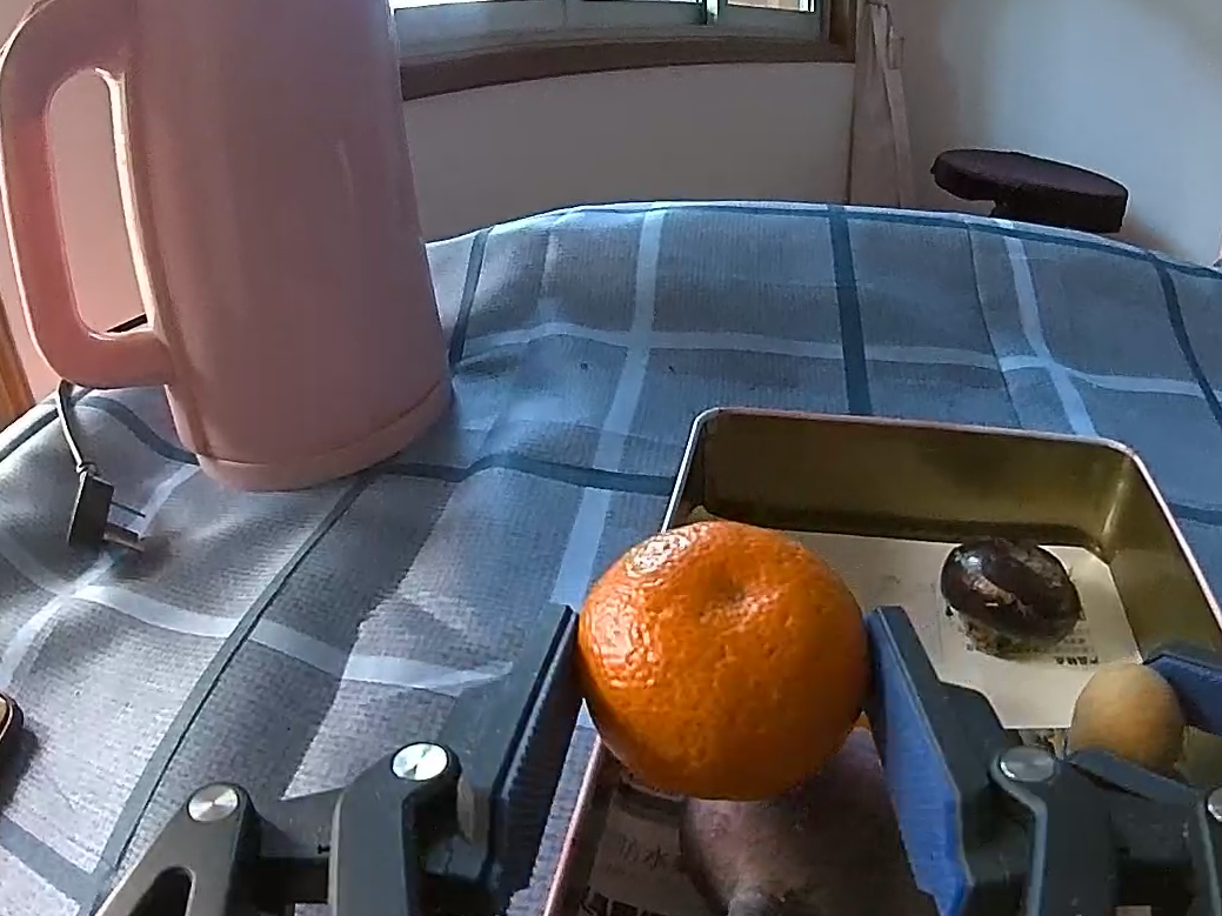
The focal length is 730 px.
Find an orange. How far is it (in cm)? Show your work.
Location: (719, 636)
Endpoints: (580, 659), (867, 659)
Apparent span = 867 - 580 = 287 px
Real span: about 4.3 cm
Distance = focal length * real span / apparent span = 730 * 4.3 / 287 = 10.9 cm
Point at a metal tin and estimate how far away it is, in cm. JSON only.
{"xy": [947, 482], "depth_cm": 23.6}
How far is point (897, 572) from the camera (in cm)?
23.2
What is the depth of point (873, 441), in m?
0.231
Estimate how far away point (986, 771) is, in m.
0.076
